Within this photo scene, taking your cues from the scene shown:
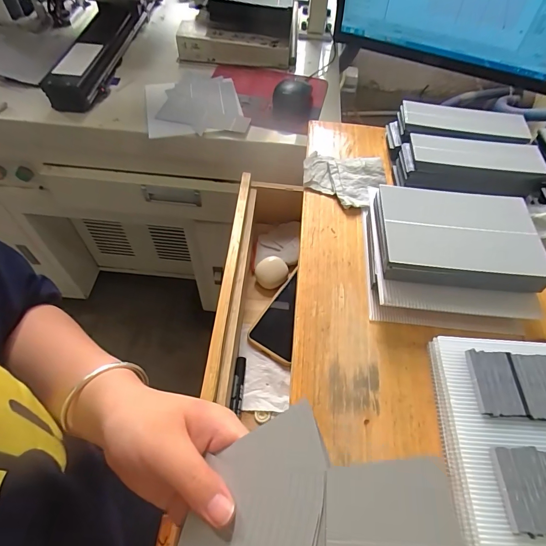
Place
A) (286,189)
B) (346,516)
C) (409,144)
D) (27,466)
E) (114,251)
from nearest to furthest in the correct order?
(346,516) < (27,466) < (409,144) < (286,189) < (114,251)

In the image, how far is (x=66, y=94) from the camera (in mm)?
598

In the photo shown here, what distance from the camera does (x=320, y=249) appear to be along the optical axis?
0.408 m

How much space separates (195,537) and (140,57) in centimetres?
84.0

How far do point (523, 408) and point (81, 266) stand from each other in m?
1.201

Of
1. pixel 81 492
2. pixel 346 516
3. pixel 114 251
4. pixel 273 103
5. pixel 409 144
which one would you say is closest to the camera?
pixel 346 516

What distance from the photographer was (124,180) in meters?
0.675

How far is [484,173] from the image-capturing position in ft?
1.394

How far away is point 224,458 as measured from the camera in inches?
7.74

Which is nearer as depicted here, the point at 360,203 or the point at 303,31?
the point at 360,203

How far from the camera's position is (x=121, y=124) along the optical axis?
61.0 centimetres

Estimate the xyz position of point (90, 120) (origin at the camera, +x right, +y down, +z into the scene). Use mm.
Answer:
(-308, -258, 610)

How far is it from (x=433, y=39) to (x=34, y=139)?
0.776 meters

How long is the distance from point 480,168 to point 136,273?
1.035 m

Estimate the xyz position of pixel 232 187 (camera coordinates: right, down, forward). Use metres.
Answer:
(-0.075, -0.161, 0.682)

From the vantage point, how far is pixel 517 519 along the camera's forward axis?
9.65 inches

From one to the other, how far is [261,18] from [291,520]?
0.816m

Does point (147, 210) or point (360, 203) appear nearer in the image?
point (360, 203)

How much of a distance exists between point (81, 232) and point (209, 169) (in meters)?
0.618

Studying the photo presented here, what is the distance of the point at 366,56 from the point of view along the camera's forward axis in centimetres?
165.9

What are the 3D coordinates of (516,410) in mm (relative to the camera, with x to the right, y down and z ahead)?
(192, 109, 286)

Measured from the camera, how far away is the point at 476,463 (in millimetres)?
267

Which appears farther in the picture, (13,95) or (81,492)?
(13,95)
